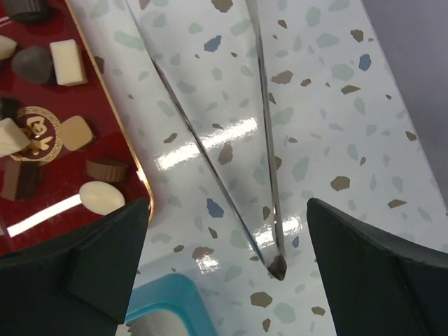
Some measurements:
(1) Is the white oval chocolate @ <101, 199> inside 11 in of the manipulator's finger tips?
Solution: yes
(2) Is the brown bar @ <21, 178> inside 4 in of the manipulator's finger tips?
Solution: no
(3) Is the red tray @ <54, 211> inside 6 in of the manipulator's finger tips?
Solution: no
